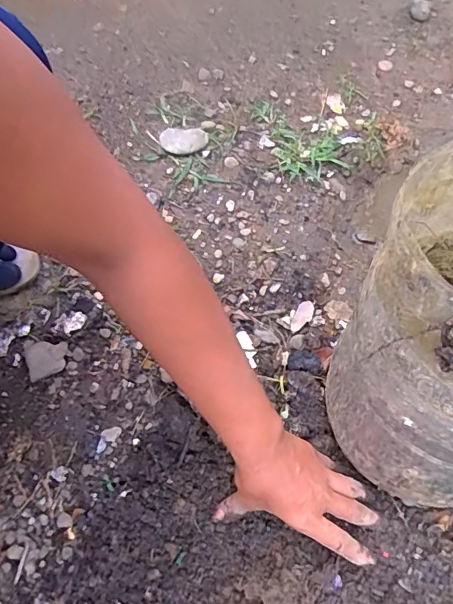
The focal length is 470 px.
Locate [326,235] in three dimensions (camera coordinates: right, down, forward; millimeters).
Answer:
(132, -87, 613)

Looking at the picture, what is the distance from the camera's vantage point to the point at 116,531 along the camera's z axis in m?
0.41

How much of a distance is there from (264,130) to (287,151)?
0.175 feet

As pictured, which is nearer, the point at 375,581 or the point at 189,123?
the point at 375,581

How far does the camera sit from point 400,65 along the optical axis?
2.519 feet

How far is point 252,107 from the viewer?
70.5 centimetres

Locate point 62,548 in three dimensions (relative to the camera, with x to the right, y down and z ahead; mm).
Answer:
(-146, 221, 428)

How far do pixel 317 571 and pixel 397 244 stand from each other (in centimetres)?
32.6

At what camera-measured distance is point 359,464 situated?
42.7 cm

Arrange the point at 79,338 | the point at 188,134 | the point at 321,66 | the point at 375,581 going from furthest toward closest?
the point at 321,66 → the point at 188,134 → the point at 79,338 → the point at 375,581

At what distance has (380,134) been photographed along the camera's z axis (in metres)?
0.69

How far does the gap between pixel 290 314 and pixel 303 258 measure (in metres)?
0.07

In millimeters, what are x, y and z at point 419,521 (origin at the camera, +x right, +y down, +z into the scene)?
(183, 208, 446)

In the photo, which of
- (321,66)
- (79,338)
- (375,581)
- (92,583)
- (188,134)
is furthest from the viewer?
(321,66)

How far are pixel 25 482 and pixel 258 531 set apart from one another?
0.23 m

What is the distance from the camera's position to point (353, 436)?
0.41 metres

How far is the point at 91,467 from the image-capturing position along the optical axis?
0.46 metres

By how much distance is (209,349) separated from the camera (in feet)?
1.07

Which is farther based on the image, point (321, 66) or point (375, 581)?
point (321, 66)

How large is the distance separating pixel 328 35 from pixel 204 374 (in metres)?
0.71

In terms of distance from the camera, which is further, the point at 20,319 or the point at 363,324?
the point at 20,319

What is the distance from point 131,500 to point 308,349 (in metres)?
0.24

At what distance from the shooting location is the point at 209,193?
63.4cm
